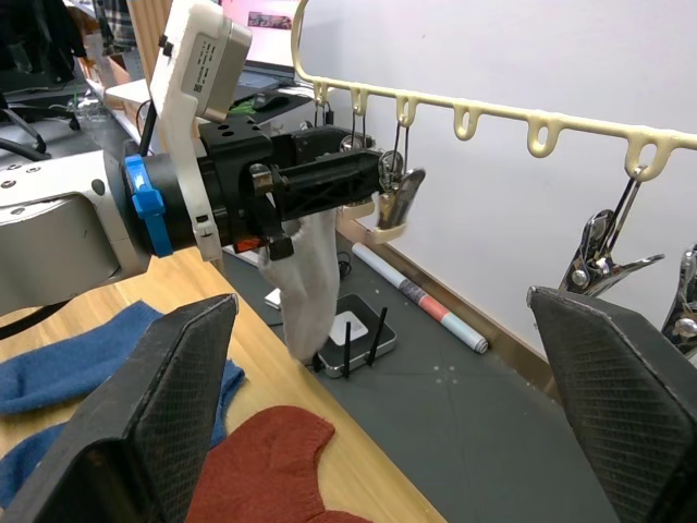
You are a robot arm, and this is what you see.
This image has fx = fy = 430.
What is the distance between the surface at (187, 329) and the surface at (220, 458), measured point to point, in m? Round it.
0.28

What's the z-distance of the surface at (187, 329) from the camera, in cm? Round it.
8

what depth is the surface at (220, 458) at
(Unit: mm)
311

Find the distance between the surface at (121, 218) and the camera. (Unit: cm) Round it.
18

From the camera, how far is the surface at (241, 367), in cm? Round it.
37

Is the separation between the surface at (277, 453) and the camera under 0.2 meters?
No.

